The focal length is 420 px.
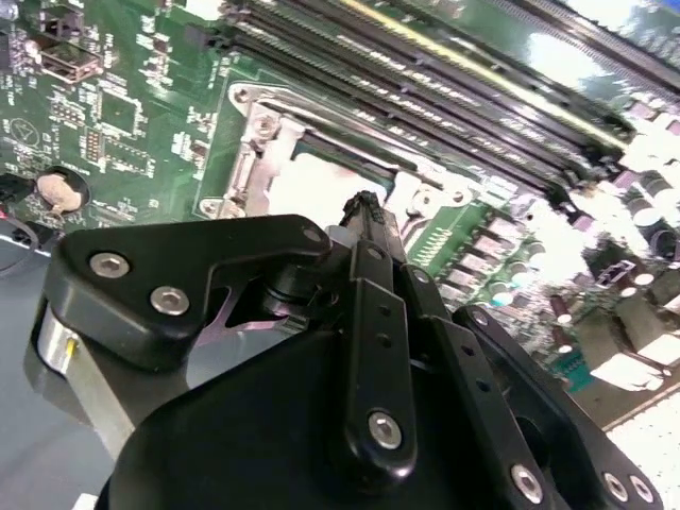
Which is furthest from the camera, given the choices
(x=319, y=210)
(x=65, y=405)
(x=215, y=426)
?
(x=319, y=210)

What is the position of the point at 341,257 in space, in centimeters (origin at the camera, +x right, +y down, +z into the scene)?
(0.1, 0.2, 12.2)

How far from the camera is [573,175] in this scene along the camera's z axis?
6.13 inches

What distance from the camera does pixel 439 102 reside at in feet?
0.491

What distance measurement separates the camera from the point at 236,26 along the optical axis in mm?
140

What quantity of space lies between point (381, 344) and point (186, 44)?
0.131m

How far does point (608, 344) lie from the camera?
18.5 centimetres

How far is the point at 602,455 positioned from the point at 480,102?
0.373 ft

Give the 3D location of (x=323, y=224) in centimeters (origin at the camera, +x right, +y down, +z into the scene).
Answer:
(-0.7, -1.2, 18.4)

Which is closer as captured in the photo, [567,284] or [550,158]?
[550,158]

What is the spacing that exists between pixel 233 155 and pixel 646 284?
7.60 inches

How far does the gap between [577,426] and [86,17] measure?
198 mm

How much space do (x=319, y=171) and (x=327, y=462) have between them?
4.80 inches

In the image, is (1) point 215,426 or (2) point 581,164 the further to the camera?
(2) point 581,164

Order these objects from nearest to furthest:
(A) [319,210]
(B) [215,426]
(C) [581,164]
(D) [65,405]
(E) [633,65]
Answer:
1. (B) [215,426]
2. (D) [65,405]
3. (E) [633,65]
4. (C) [581,164]
5. (A) [319,210]

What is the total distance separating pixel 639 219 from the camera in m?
0.163

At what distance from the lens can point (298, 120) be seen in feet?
0.523

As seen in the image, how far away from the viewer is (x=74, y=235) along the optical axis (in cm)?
7.6

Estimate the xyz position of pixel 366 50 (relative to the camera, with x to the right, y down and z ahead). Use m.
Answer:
(0.009, -0.068, 0.142)

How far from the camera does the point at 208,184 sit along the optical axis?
187mm

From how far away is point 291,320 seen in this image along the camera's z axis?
114 millimetres

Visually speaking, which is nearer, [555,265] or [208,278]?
[208,278]

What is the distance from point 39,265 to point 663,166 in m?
0.282
